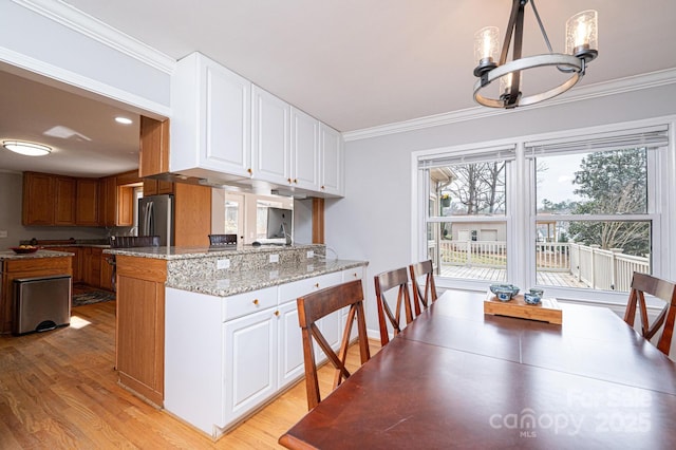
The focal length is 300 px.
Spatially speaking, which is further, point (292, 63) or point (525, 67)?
point (292, 63)

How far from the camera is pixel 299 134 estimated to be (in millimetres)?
2883

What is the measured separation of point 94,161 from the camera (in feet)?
16.1

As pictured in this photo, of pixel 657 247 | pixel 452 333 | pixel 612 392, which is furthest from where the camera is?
pixel 657 247

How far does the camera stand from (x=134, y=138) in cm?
383

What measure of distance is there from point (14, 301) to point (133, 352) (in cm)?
255

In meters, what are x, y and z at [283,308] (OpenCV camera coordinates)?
(-0.40, 0.62, 2.18)

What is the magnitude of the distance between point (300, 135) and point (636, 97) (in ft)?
8.98

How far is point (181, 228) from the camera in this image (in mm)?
3748

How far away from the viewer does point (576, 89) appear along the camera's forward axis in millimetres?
2414

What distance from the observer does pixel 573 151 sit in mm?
2521

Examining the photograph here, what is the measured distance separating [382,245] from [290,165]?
1.35 metres

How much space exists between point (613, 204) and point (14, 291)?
6.15 metres

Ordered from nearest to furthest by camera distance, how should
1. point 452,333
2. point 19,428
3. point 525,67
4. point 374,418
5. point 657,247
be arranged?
point 374,418 → point 525,67 → point 452,333 → point 19,428 → point 657,247

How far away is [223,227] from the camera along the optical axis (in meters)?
4.48

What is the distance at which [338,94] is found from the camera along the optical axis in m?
2.58

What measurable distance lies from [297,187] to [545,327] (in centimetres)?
217

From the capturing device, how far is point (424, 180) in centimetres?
318

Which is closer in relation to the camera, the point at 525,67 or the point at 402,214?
the point at 525,67

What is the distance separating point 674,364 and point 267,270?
7.78 feet

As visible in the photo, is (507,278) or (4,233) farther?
(4,233)

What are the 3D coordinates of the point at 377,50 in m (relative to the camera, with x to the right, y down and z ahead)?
(0.26, -1.14, 1.94)

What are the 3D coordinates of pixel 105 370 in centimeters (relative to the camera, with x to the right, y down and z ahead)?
(-202, 126, 257)
